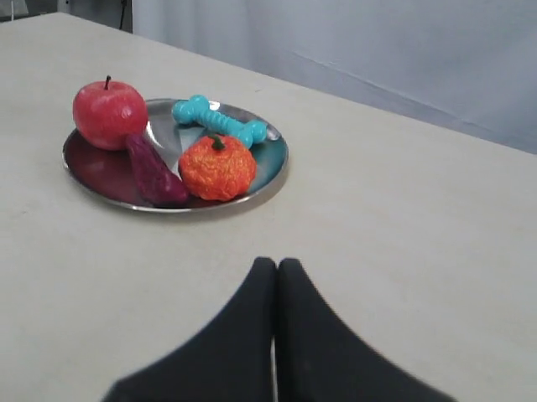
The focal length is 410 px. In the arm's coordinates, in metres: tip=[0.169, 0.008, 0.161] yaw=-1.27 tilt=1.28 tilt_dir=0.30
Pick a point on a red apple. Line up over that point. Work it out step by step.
Red apple: pixel (109, 108)
Going straight down, the gripper lands: below the image
Offset right in the image: about -0.171 m
Offset up in the image: about 0.345 m
Image right, in the arm's axes = (cos(yaw), sin(yaw)) = (cos(-1.27), sin(-1.27)) = (0.296, -0.955)
Image up, in the arm's axes = (-sin(yaw), cos(yaw)) = (0.955, 0.296)
Move = offset right * image right + offset up * image up = -0.171 * (0.296, -0.955) + 0.345 * (0.955, 0.296) = (0.279, 0.265) m
New position = tip + move = (0.169, 0.008) + (0.279, 0.265) = (0.448, 0.273) m
Length of the move = sqrt(0.279^2 + 0.265^2) = 0.385 m
Lined up before the move (within 0.02 m)? 0.385 >= 0.02, so no
